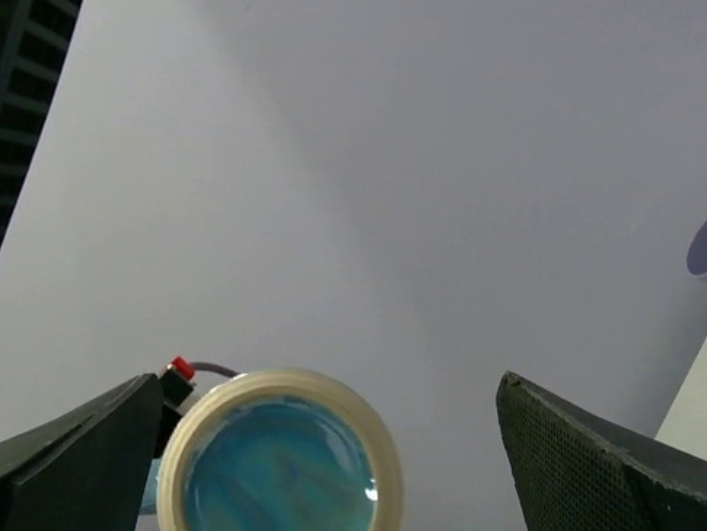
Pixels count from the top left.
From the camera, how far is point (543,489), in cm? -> approx. 11.4 cm
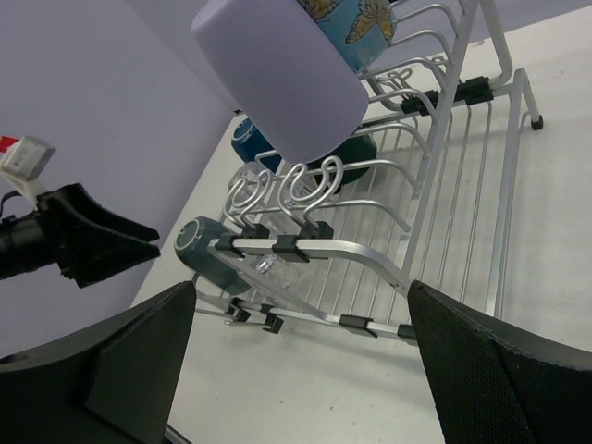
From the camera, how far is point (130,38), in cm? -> approx. 85.0 cm
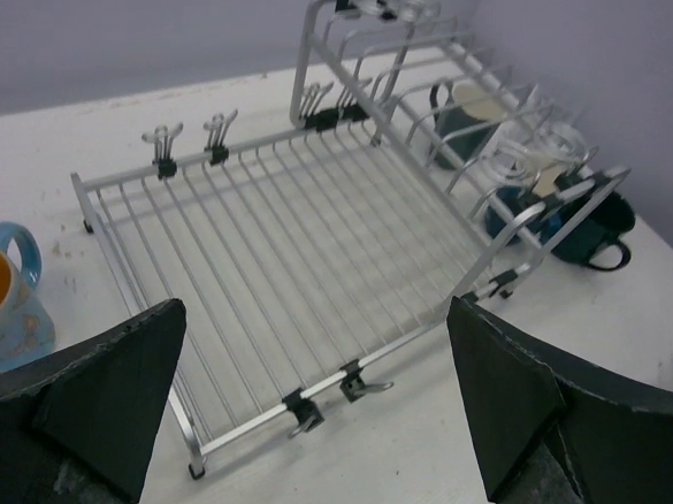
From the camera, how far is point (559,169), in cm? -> approx. 36.8 cm
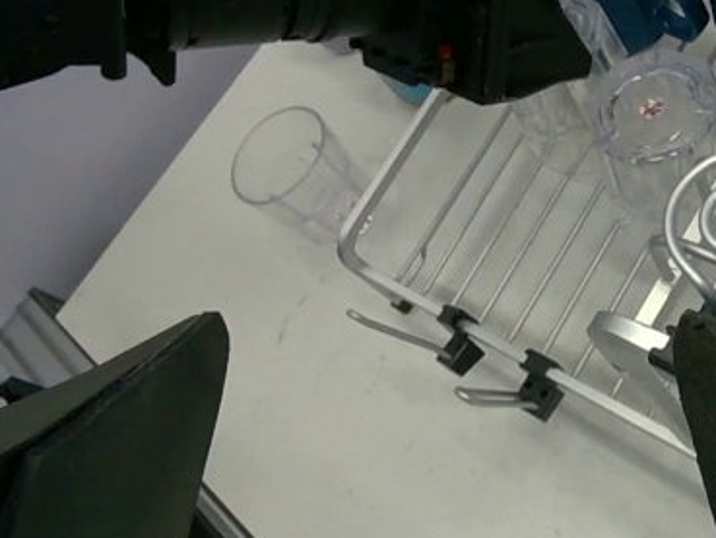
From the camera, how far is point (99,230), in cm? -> approx. 81.4 cm
